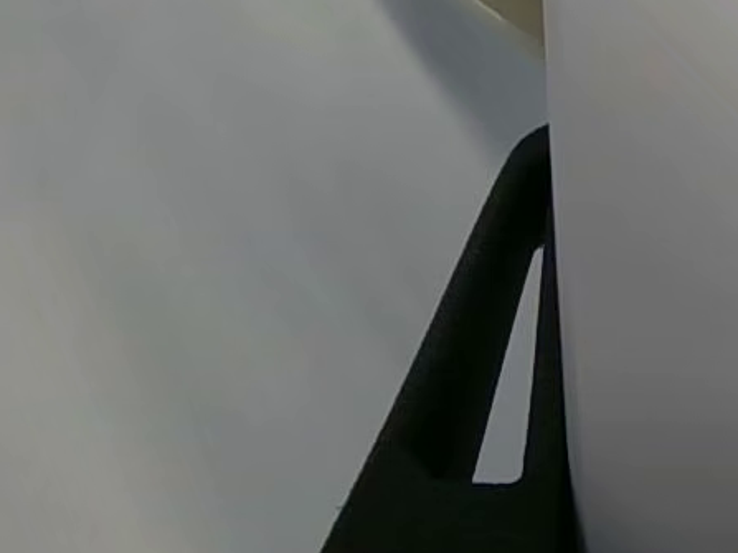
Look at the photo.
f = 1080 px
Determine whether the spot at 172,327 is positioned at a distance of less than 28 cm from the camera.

Yes

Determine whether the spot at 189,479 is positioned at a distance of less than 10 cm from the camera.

No

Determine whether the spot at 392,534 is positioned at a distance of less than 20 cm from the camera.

Yes

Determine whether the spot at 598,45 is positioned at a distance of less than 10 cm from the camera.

Yes

